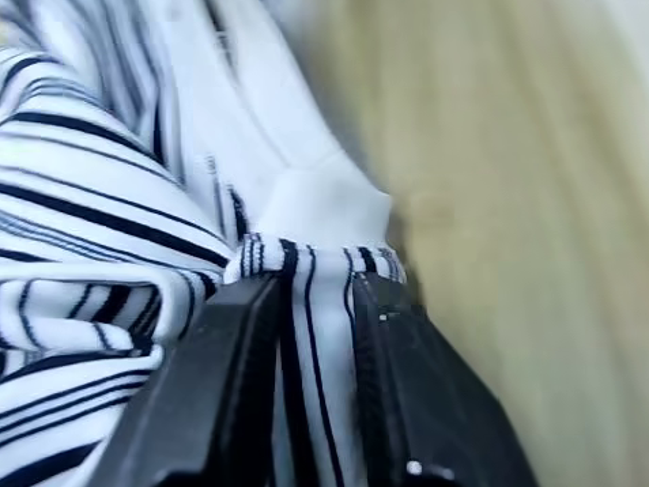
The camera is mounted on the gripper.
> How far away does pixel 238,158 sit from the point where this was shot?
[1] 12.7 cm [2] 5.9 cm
[1]
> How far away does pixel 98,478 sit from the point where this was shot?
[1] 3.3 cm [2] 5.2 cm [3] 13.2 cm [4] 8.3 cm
[2]
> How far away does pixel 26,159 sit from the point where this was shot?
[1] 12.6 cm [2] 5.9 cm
[1]
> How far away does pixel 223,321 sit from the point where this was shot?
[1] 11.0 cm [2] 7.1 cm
[2]
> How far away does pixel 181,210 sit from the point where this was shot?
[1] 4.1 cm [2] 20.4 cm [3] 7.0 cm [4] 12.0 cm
[4]
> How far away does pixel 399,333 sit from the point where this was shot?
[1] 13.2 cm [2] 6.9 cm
[2]
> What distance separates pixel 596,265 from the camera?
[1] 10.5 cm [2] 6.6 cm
[1]
